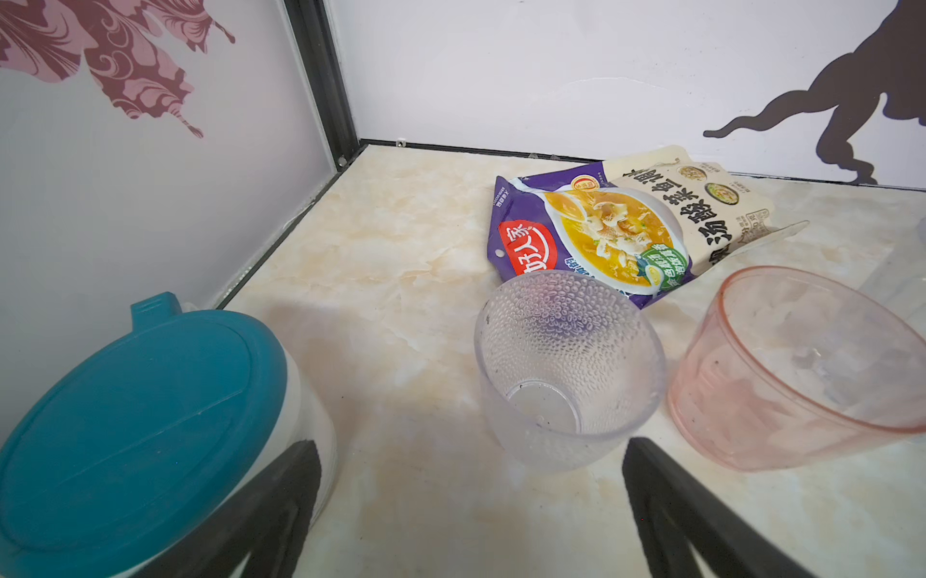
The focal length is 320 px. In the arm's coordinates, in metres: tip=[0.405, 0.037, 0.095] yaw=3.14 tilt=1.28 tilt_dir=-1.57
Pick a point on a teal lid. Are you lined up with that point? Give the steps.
Teal lid: pixel (127, 454)
Going straight down, the gripper lands at: (470, 530)
Gap right in the picture ≈ -0.106 m
Gap up in the picture ≈ 0.005 m
Picture right, in the arm's axes = (cos(yaw), sin(yaw)) = (cos(3.14), sin(3.14)) = (-1.000, 0.002)
Picture up, in the arm's axes = (-sin(yaw), cos(yaw)) = (-0.002, -1.000)
Move = gap right * picture right + gap up * picture up = -0.106 * (-1.000, 0.002) + 0.005 * (-0.002, -1.000) = (0.106, -0.005) m
Target = tip + move = (0.405, 0.037) + (0.106, -0.005) = (0.511, 0.032) m
Length of the move = sqrt(0.106^2 + (-0.005)^2) = 0.106 m
Lined up (within 0.02 m)? 0.106 >= 0.02, so no
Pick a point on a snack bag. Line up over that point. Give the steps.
Snack bag: pixel (634, 221)
Going straight down, the gripper lands at: (470, 530)
Gap right in the picture ≈ 0.144 m
Gap up in the picture ≈ 0.194 m
Picture right, in the arm's axes = (cos(yaw), sin(yaw)) = (cos(3.14), sin(3.14)) = (-1.000, 0.002)
Picture up, in the arm's axes = (-sin(yaw), cos(yaw)) = (-0.002, -1.000)
Move = gap right * picture right + gap up * picture up = 0.144 * (-1.000, 0.002) + 0.194 * (-0.002, -1.000) = (-0.144, -0.194) m
Target = tip + move = (0.405, 0.037) + (-0.144, -0.194) = (0.261, -0.157) m
Length of the move = sqrt((-0.144)^2 + (-0.194)^2) = 0.242 m
Lined up before moving (within 0.02 m)? 0.242 >= 0.02, so no
